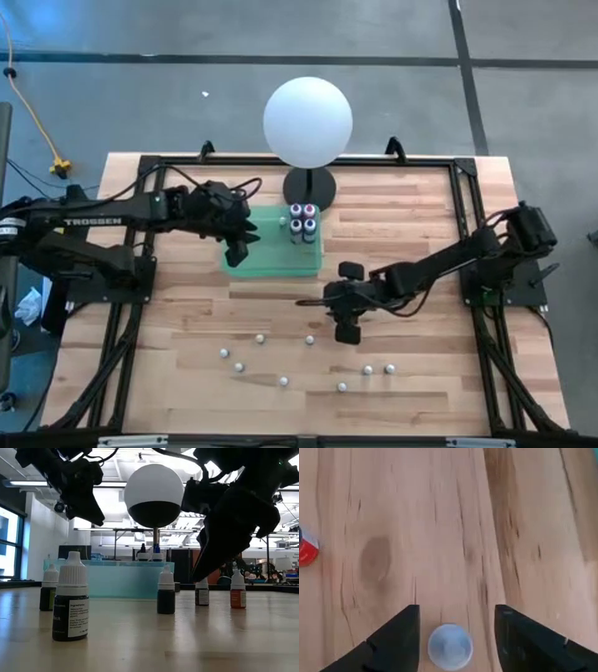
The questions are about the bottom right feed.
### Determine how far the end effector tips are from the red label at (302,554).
About 83 mm.

